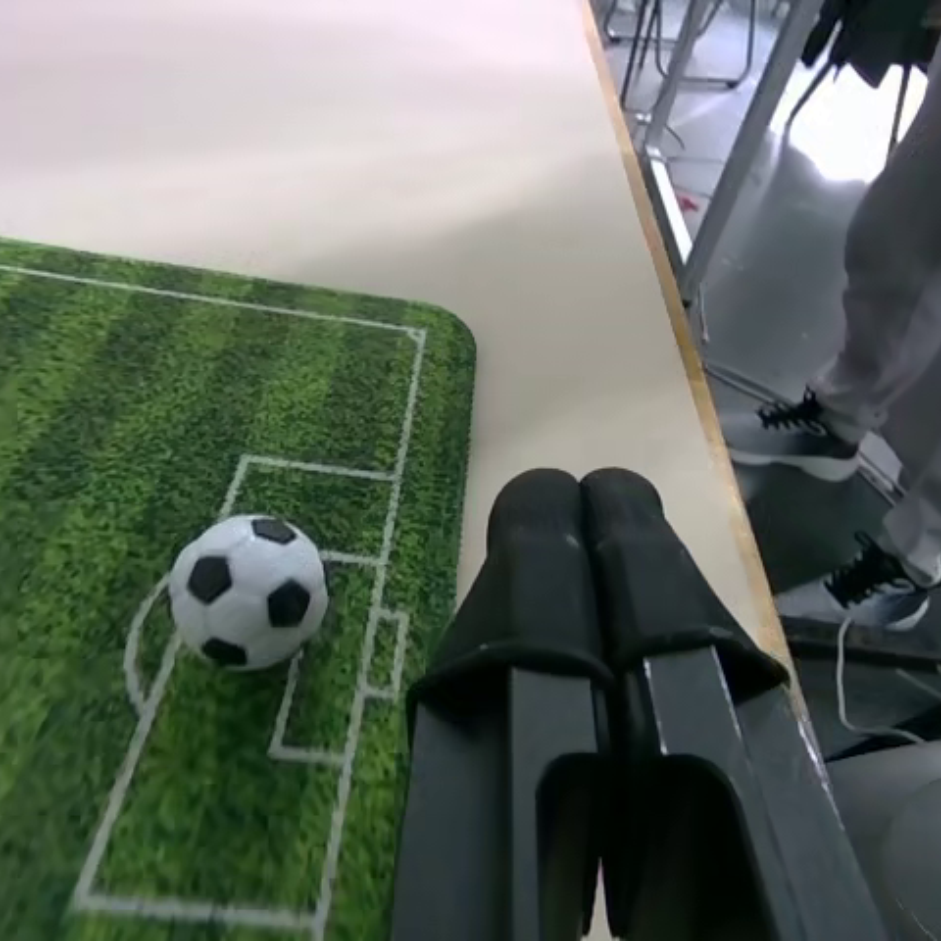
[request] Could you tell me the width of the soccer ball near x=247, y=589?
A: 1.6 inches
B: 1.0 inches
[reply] B: 1.0 inches
